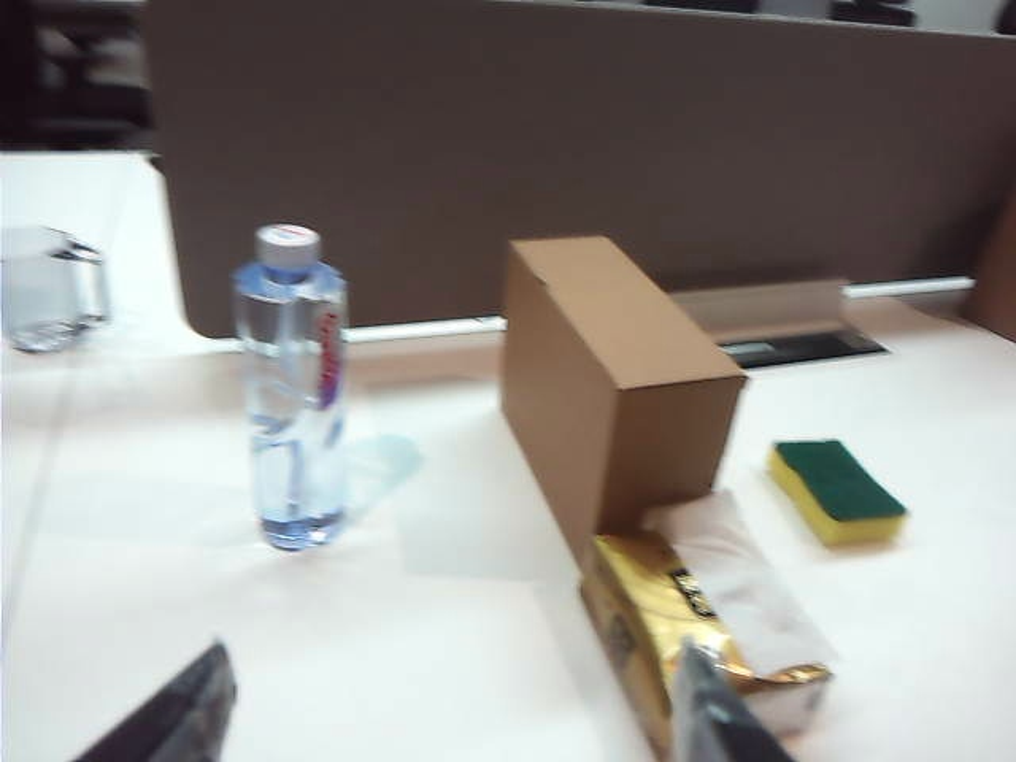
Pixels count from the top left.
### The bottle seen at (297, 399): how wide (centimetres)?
6.0

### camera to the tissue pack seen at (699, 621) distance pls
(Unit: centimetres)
42.7

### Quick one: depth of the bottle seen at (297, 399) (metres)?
0.462

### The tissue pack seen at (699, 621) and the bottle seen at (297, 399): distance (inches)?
11.1

